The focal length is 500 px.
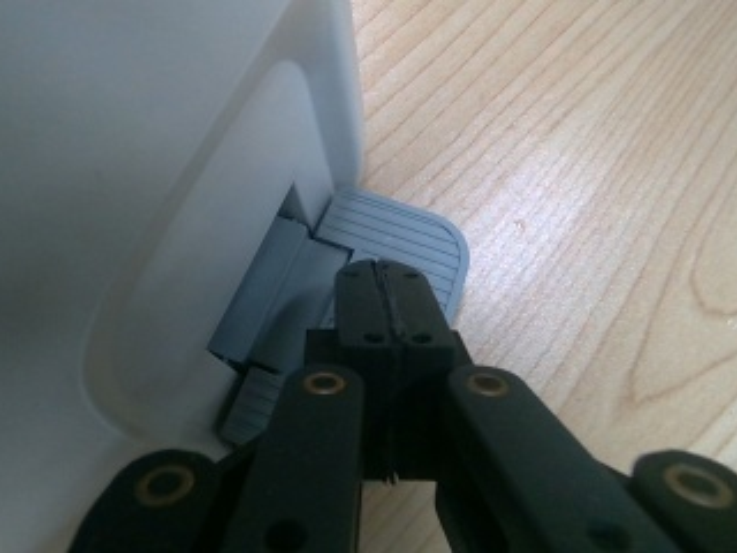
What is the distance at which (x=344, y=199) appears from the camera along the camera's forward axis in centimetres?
12.9

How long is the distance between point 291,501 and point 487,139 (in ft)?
0.401

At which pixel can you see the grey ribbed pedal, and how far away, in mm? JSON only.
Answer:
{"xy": [406, 236], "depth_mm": 124}

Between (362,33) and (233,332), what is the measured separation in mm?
122

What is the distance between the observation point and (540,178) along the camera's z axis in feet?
0.459

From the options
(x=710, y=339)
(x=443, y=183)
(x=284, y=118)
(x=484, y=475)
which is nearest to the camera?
(x=484, y=475)

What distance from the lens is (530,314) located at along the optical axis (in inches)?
4.90

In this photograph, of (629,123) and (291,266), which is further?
(629,123)

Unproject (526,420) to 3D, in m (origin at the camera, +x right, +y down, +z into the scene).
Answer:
(0.019, 0.018, 0.064)

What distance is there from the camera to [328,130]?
0.109 metres

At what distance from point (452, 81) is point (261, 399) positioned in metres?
0.115

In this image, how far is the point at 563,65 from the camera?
15.6 cm

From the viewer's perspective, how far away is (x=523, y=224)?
135 mm

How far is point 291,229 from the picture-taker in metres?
0.108

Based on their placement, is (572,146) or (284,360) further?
(572,146)

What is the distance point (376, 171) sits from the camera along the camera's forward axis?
0.146 metres

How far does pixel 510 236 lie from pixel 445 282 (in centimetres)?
2.5

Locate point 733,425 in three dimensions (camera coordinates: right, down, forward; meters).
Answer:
(0.076, 0.031, 0.111)
